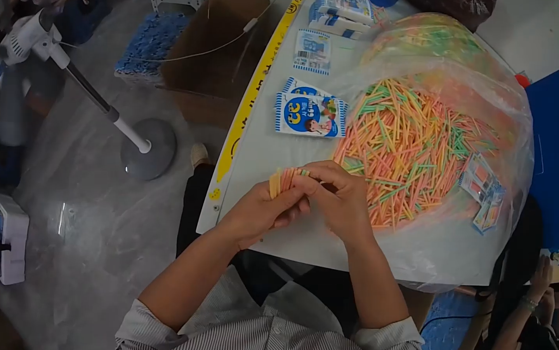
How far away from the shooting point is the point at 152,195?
909 millimetres

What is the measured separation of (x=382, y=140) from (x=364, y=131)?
3.5 cm

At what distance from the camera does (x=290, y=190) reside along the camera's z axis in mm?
276

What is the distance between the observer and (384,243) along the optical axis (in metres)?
0.335

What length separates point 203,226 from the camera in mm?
302

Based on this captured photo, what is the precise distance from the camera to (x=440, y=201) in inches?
14.05

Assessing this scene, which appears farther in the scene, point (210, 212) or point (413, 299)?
point (413, 299)

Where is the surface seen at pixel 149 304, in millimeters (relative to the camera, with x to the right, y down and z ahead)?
(-169, 161, 237)

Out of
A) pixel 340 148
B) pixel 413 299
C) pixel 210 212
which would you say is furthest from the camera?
pixel 413 299

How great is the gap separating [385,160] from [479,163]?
285 mm

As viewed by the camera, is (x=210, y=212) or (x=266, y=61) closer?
(x=210, y=212)

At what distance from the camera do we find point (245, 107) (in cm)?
34.9

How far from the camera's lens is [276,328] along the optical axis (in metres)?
0.295

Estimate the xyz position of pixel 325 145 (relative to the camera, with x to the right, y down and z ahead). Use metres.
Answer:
(0.068, -0.044, 0.347)

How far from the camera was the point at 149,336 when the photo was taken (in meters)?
0.202

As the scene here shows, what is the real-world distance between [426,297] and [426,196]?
0.580 meters

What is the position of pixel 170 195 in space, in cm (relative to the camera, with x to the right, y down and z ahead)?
(-45.7, 8.4, 92.7)

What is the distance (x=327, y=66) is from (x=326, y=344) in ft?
1.469

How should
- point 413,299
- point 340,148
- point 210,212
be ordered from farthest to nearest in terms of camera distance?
point 413,299 → point 340,148 → point 210,212

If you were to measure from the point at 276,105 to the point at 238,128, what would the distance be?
0.217 ft

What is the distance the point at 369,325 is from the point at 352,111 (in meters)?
0.331

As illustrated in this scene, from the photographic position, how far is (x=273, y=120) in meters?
0.343
